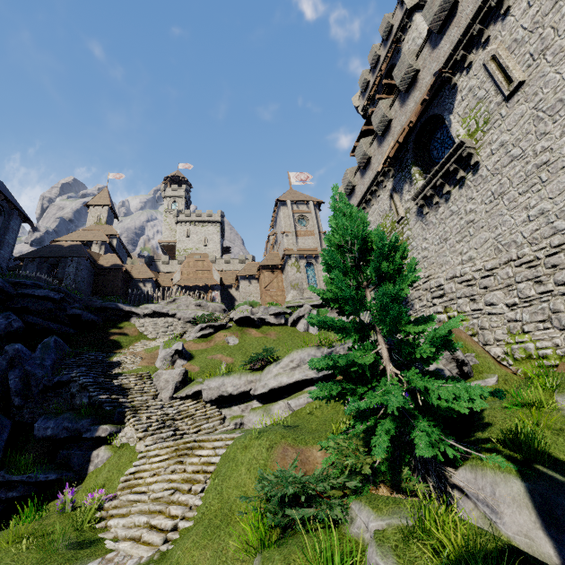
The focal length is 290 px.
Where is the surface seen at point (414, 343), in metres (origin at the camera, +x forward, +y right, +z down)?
(7.09, 3.27, 1.50)

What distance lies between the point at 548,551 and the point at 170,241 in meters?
71.2

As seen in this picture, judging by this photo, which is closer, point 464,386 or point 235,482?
point 464,386

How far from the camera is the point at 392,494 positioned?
5442mm

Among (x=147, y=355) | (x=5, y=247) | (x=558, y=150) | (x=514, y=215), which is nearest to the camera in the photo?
(x=558, y=150)

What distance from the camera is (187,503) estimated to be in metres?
7.49

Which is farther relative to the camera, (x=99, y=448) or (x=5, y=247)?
(x=5, y=247)

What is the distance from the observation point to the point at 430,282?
16.0 m

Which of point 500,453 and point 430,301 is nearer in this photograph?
point 500,453

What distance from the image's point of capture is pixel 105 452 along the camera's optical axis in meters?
11.8

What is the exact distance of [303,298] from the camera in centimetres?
3409

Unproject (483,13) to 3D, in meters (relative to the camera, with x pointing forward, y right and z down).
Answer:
(12.33, 8.64, -11.58)

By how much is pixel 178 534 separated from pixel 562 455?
848 cm

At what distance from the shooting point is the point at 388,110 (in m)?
19.1

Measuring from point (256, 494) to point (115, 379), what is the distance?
1356 cm

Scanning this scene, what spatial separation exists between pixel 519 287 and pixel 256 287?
33.6 metres

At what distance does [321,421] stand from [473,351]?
21.3 ft

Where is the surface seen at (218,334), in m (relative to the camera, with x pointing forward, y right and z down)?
(23.59, -5.28, 4.24)

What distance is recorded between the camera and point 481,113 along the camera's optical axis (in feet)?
42.6

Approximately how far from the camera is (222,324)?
24.2 meters

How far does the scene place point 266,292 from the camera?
127ft

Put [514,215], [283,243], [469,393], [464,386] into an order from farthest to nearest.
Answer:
[283,243], [514,215], [469,393], [464,386]

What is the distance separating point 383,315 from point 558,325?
773cm
